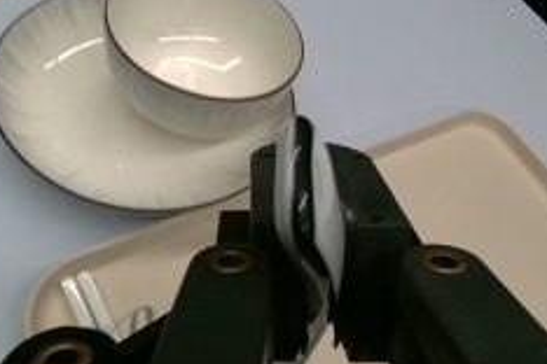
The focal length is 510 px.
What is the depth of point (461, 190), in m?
0.376
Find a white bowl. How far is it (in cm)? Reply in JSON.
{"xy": [206, 47], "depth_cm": 33.4}
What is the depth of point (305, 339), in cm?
9.1
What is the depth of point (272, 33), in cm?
32.0
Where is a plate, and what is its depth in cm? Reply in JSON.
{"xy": [129, 166], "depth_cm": 30.2}
